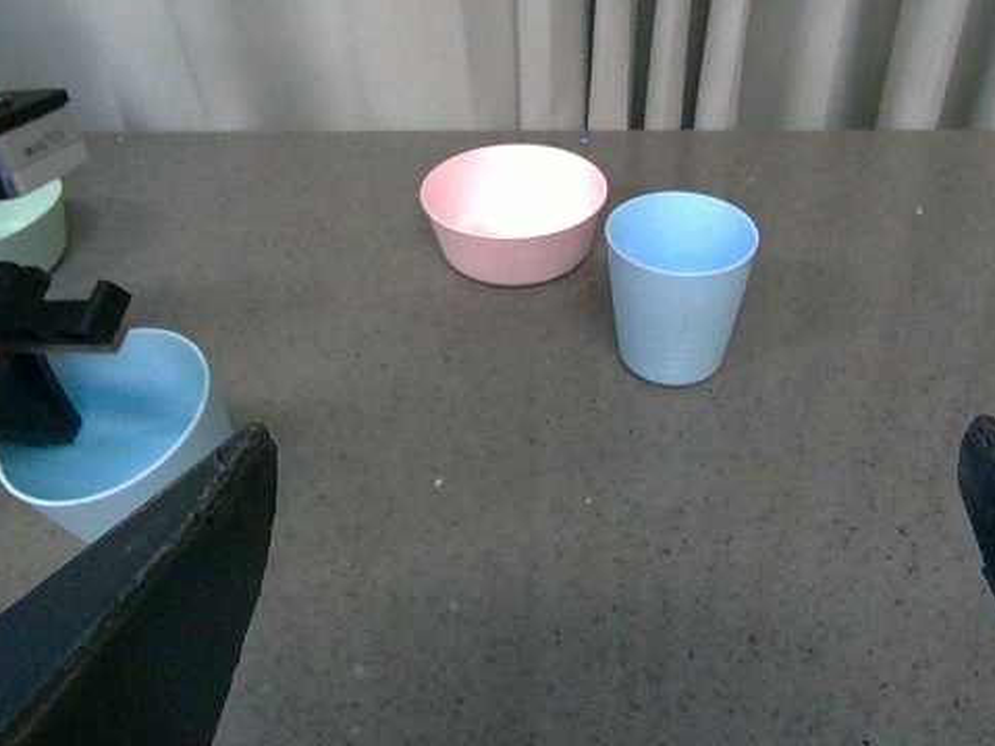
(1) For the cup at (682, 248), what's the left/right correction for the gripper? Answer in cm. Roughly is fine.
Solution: That's 7 centimetres to the right.
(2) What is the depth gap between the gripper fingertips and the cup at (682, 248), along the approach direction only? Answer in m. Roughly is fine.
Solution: Around 0.32 metres forward.
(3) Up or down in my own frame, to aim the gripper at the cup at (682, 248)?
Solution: It's down.
